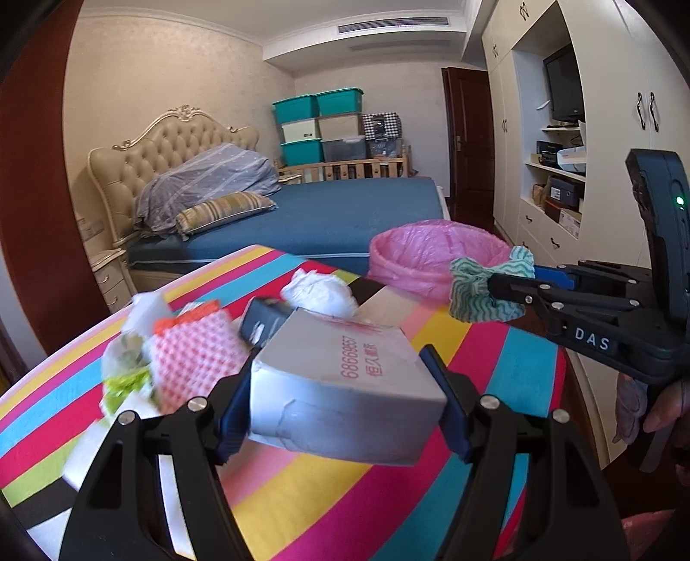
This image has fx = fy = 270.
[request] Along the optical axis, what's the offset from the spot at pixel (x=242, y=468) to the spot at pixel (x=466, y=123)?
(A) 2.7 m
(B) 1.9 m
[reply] A
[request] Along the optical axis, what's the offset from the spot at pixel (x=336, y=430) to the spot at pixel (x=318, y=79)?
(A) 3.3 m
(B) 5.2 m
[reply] A
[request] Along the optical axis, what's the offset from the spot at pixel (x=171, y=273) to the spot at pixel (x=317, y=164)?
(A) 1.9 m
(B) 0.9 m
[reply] A
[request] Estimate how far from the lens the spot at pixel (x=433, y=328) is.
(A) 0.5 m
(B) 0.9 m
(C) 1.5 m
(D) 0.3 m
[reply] D
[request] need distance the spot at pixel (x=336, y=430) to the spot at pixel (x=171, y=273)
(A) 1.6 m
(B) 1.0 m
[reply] A
